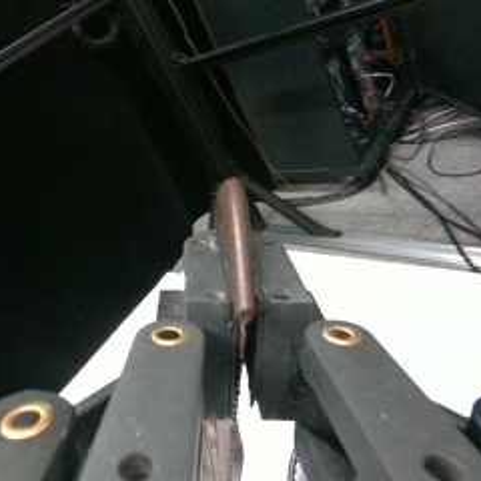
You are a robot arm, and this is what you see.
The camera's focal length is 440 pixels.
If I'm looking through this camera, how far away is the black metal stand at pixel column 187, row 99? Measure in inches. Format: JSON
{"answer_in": 56.7}
